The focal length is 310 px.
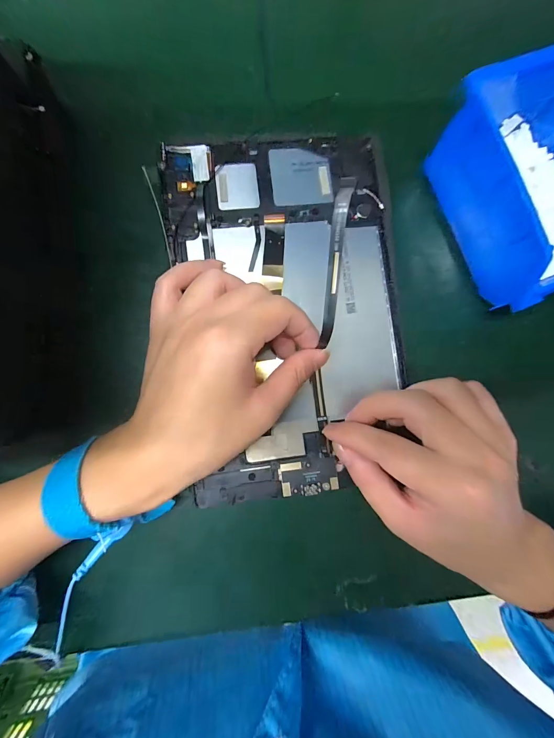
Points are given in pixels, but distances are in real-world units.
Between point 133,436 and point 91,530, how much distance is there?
0.162ft

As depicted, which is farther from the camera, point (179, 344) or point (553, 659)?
point (553, 659)

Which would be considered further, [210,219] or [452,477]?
[210,219]

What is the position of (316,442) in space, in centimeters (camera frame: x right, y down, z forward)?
(2.6, 4.8, 20.8)

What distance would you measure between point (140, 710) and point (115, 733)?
0.053ft

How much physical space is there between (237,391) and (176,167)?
16.5 cm

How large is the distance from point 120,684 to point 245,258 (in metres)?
0.318

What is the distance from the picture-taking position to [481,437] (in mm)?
167

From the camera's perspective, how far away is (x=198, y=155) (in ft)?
0.708

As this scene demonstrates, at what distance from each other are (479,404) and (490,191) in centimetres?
13.8

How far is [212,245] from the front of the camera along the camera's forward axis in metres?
0.215

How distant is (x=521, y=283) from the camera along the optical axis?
0.206m

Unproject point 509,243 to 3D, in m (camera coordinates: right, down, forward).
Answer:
(0.151, -0.082, 0.204)

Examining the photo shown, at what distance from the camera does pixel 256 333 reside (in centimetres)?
15.6

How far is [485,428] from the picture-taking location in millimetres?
170

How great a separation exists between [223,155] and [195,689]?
36.6cm

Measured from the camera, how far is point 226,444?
165 mm

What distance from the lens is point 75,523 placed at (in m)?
0.154

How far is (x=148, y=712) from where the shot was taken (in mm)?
203

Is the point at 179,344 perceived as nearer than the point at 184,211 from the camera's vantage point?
Yes

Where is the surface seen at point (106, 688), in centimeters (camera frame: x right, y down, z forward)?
(-12.3, 22.9, 22.6)
